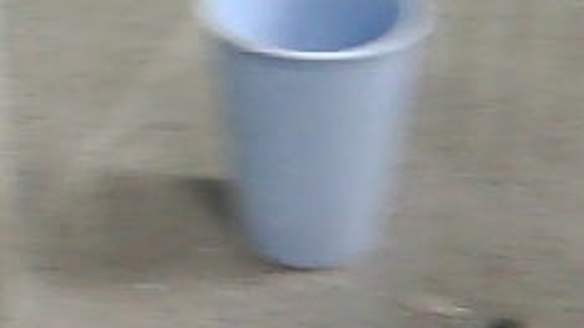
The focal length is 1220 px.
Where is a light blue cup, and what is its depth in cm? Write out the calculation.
Pixel: (334, 147)
Endpoints: (227, 129), (414, 89)
Size in the image = sqrt((414 - 227)^2 + (129 - 89)^2) = 191 px
Physical size: about 7.4 cm
Depth = focal length * physical size / size in the image = 1220 * 7.4 / 191 = 47.3 cm
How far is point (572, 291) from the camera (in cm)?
47.9
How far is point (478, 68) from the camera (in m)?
0.629
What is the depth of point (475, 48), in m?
0.646
